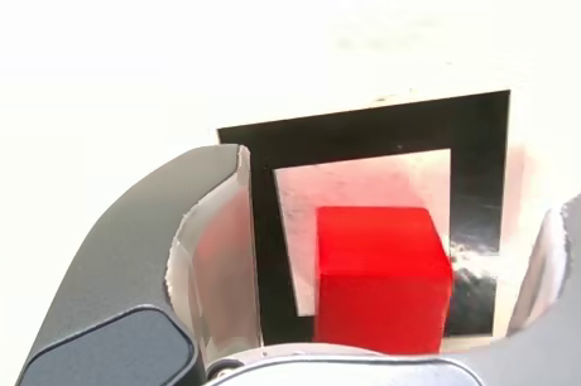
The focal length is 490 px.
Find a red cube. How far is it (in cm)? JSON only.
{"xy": [383, 276], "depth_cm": 14.9}
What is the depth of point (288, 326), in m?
0.214
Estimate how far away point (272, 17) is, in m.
0.155
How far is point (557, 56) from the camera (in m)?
0.151
